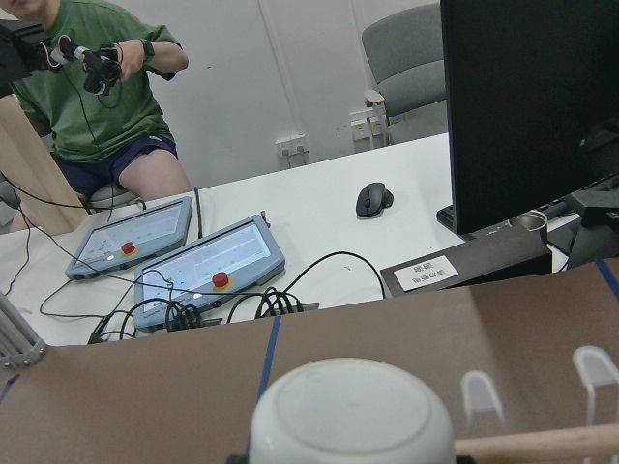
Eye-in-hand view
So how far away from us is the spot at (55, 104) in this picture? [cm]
Maybe 152.0cm.
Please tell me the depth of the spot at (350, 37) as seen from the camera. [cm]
Roughly 218.5cm from the viewpoint.
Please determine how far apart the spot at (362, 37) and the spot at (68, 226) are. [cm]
Roughly 144.3cm in a straight line.
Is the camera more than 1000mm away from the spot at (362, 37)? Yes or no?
yes
